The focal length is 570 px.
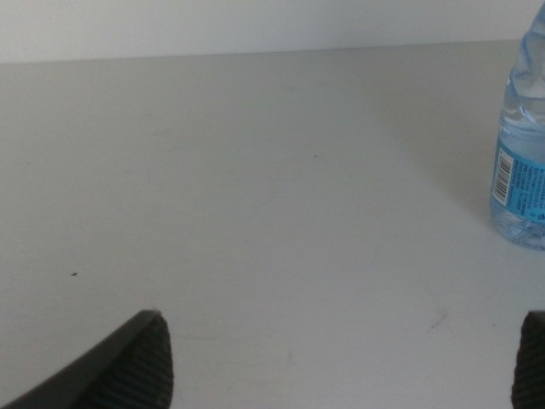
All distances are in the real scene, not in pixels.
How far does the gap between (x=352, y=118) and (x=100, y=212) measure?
21.6 cm

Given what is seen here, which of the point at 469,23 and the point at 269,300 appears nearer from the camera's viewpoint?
the point at 269,300

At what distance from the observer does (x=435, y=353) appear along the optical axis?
11.13 inches

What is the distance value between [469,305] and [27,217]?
0.295 m

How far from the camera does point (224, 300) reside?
32.7 centimetres

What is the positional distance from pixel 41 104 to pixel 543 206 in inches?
17.69

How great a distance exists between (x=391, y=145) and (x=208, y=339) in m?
0.222

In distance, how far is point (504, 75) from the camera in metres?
0.528

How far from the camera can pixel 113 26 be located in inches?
24.35

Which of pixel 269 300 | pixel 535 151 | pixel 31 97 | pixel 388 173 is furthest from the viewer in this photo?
pixel 31 97

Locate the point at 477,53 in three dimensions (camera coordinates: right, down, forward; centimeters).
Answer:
(20.9, -15.4, 57.3)

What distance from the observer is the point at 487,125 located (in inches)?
18.02

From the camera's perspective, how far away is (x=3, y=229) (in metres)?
0.399

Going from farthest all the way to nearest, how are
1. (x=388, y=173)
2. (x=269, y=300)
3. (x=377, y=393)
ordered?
1. (x=388, y=173)
2. (x=269, y=300)
3. (x=377, y=393)

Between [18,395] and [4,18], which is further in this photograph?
[4,18]

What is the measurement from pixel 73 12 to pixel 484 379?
0.541 meters

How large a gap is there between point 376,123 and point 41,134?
0.933ft

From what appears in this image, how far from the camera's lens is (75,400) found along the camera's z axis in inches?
3.27

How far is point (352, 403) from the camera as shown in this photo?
0.266 m

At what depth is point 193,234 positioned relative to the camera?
0.376 meters

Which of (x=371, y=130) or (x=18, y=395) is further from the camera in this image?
(x=371, y=130)

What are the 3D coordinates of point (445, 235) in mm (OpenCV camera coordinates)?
(108, 19, 352)

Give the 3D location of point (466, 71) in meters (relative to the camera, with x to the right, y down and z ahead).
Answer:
(0.187, -0.128, 0.540)
